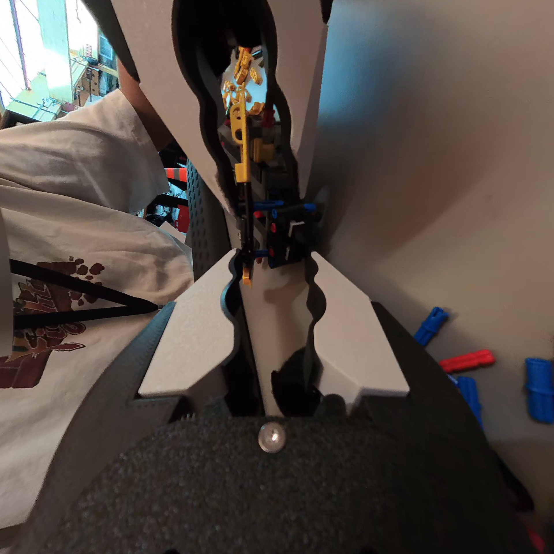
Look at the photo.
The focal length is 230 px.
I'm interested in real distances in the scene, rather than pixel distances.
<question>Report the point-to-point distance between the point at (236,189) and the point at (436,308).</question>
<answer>Estimated: 10.4 cm.</answer>
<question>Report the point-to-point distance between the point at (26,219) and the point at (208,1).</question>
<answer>Estimated: 34.3 cm.</answer>
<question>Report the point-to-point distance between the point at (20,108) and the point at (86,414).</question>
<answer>Estimated: 697.7 cm.</answer>
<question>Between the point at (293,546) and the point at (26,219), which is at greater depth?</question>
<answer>The point at (26,219), by depth.</answer>
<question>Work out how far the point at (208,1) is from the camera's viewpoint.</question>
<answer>I'd say 10.0 cm.</answer>
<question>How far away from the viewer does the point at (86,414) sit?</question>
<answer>The depth is 5.7 cm.</answer>
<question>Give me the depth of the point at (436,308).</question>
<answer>Approximately 8.5 cm.</answer>
